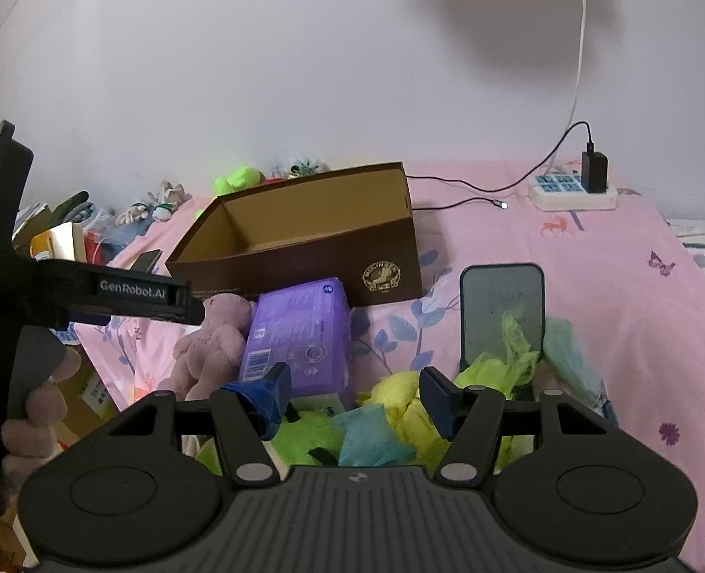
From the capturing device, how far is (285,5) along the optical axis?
63.4 centimetres

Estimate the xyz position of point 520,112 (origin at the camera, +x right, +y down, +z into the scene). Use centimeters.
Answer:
(36.4, -37.8, 62.3)

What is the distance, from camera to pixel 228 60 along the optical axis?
75.0cm

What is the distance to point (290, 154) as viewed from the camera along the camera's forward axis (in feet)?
2.790

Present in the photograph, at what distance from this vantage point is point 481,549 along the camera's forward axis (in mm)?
37

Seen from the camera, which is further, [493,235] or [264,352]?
[493,235]

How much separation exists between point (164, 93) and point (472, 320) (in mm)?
1104

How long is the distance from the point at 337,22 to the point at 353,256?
63.0 cm

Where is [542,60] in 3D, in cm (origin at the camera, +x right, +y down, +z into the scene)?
(40.3, -48.3, 54.1)

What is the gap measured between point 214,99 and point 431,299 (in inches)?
32.93

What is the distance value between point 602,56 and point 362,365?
79.5 cm

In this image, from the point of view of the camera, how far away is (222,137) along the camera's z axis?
0.880m

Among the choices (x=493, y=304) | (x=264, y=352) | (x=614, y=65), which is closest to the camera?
(x=493, y=304)

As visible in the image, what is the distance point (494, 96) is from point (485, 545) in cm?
79.4

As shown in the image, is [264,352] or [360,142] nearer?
[264,352]

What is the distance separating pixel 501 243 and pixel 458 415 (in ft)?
1.518

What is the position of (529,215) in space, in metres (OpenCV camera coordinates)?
(0.311, -0.126, 0.546)

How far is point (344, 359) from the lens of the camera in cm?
32.7

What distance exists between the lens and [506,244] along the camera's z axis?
1.609 feet

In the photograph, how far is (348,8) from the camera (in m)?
0.607

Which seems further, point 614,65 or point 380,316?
point 614,65

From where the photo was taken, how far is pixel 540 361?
24.8cm

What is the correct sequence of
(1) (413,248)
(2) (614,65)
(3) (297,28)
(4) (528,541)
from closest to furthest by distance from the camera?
1. (4) (528,541)
2. (1) (413,248)
3. (2) (614,65)
4. (3) (297,28)
